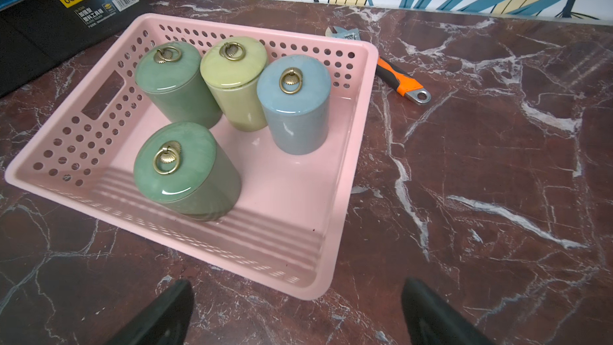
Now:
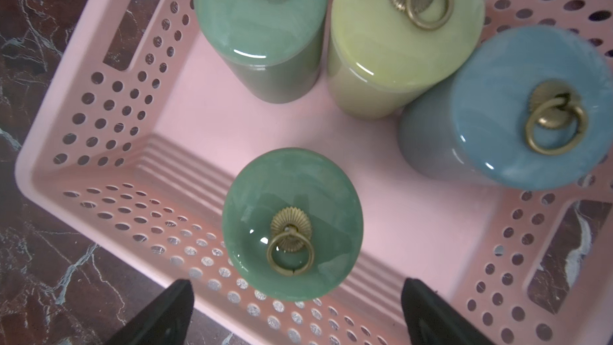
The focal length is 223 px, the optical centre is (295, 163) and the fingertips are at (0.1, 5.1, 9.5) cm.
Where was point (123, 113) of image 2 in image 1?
[88, 146]
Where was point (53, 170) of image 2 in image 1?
[31, 173]
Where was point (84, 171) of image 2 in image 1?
[52, 180]
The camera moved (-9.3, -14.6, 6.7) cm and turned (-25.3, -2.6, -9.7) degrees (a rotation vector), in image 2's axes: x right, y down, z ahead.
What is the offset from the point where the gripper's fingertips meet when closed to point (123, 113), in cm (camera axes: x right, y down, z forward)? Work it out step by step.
In image 1: (88, 146)
Lens distortion: small
Corrected for the turn = (88, 146) rotated by (25.3, 2.6, 9.7) degrees = (86, -2)
Shift in y = -2 - 113 = -115 px
Pixels from centre = -2 - 163 = -165 px
Depth = (focal length * move down - pixels from centre * move ahead) / shift = (223 * (-14.6) - (-165) * 6.7) / (-115) = (-3255.8 - (-1105.5)) / (-115) = -2150.3 / (-115) = 18.7 cm
Right of the camera ~ -14.5 cm
Down from the camera ~ -3.9 cm
From the fingertips = (right, down, depth) - fingertips = (-14.5, -3.9, 18.7) - (0.1, 5.1, 9.5) = (-14.6, -9.0, 9.2) cm
Between the fingers? no
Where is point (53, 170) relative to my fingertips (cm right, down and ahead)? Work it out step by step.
In image 1: (31, 173)
Lens distortion: small
Corrected for the turn = (31, 173) rotated by (25.3, 2.6, 9.7) degrees = (33, 23)
Shift in y = 23 - 170 = -147 px
Pixels from centre = 23 - 163 = -140 px
Depth = (focal length * move down - pixels from centre * move ahead) / shift = (223 * (-14.6) - (-140) * 6.7) / (-147) = (-3255.8 - (-938)) / (-147) = -2317.8 / (-147) = 15.8 cm
Right of the camera = (x - centre x) * depth / focal length = (53 - 295) * 15.8 / 223 = -17.1 cm
Down from the camera = (y - centre y) * depth / focal length = (170 - 163) * 15.8 / 223 = 0.5 cm
From the fingertips = (right, down, depth) - fingertips = (-17.1, 0.5, 15.8) - (0.1, 5.1, 9.5) = (-17.2, -4.6, 6.3) cm
Between the fingers? no
